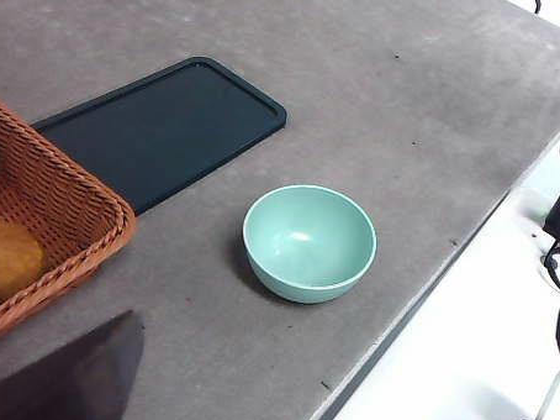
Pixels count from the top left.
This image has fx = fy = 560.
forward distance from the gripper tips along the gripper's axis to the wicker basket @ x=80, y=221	34.1 cm.
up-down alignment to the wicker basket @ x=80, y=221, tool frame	12.6 cm down.
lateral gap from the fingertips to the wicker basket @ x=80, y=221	23.6 cm to the left.
